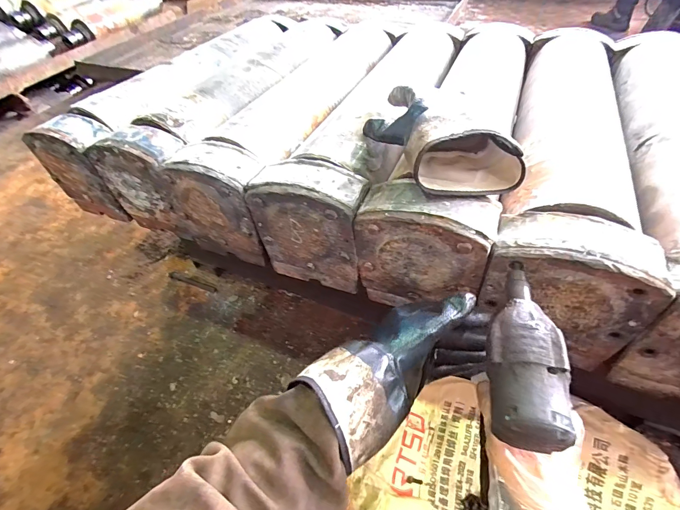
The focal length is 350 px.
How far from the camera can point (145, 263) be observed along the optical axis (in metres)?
1.13

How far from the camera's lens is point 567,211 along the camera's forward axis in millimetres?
380

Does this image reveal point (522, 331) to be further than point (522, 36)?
No

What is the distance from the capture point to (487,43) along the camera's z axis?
78.1cm

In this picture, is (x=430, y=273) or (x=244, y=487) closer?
(x=244, y=487)

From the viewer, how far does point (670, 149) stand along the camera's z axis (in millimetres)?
474

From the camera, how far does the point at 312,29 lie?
913mm

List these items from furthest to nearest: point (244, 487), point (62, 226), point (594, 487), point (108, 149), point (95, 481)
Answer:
point (62, 226) → point (95, 481) → point (594, 487) → point (108, 149) → point (244, 487)

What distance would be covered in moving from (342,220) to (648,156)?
443 mm

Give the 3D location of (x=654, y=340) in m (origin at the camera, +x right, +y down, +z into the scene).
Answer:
(0.324, 0.088, 0.359)

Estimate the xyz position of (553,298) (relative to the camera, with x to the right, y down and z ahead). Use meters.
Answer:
(0.229, 0.047, 0.375)

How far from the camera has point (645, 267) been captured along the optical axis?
33.2 cm

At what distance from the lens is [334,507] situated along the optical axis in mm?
308

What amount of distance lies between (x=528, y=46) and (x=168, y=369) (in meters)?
1.17

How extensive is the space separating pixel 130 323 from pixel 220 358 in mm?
290

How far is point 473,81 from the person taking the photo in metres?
0.72

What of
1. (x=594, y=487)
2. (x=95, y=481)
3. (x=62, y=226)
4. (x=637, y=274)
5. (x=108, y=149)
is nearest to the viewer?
(x=637, y=274)

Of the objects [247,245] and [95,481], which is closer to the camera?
[247,245]

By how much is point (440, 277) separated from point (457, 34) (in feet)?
2.39

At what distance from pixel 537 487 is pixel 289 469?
0.660 ft

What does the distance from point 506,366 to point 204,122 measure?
1.994 feet

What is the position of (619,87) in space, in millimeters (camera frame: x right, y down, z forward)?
(523, -312, 652)

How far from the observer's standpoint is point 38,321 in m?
1.01
